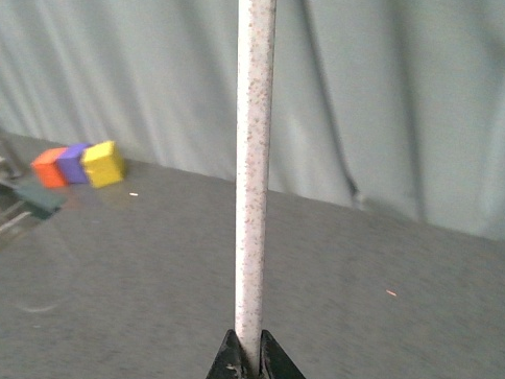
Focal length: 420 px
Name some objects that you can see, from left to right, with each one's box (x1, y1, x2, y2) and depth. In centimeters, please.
orange block: [31, 147, 68, 188]; 81.3 cm
purple block: [56, 143, 91, 184]; 79.2 cm
yellow block: [81, 141, 125, 188]; 76.8 cm

